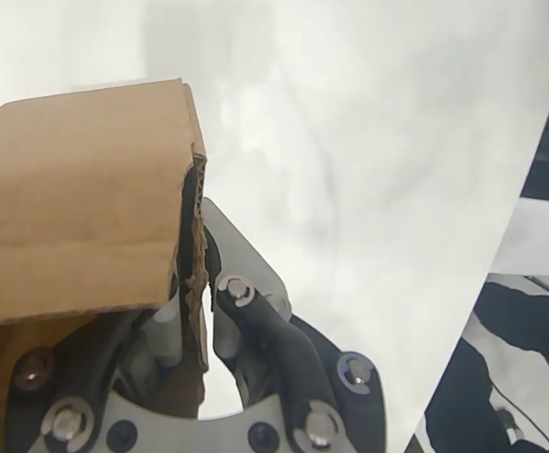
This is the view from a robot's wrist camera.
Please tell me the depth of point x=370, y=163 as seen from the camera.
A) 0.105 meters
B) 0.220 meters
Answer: B) 0.220 meters
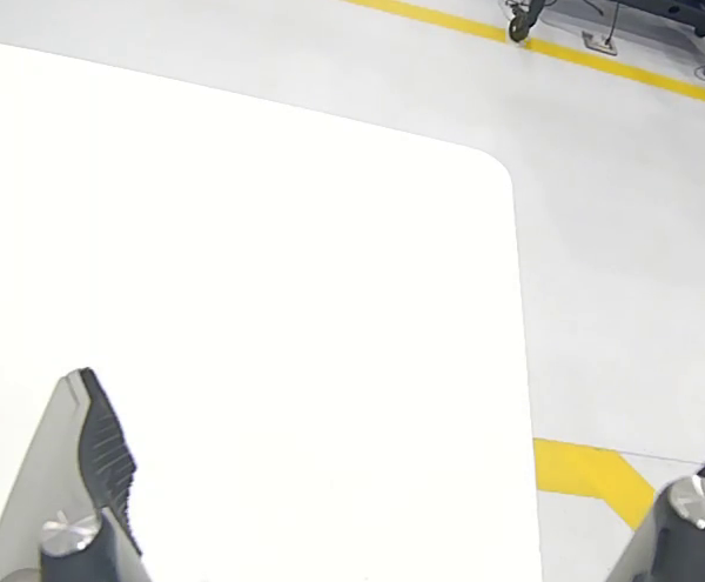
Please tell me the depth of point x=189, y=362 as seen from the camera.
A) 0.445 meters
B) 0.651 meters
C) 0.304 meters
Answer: C) 0.304 meters
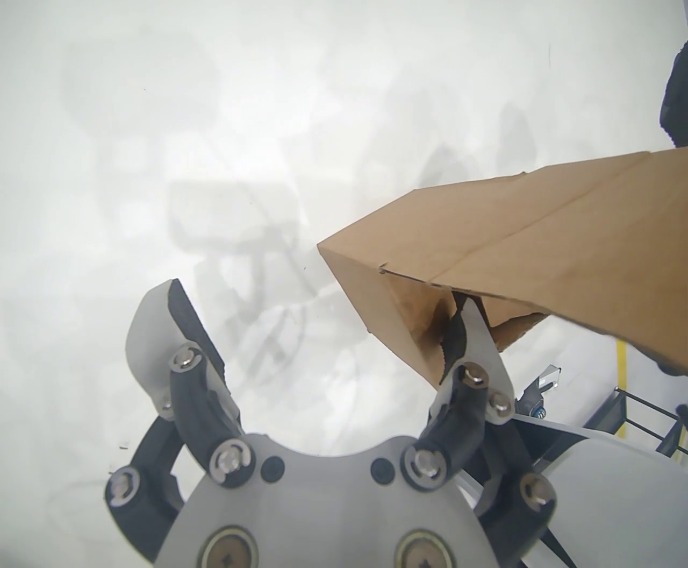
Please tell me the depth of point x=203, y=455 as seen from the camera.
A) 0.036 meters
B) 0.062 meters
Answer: B) 0.062 meters
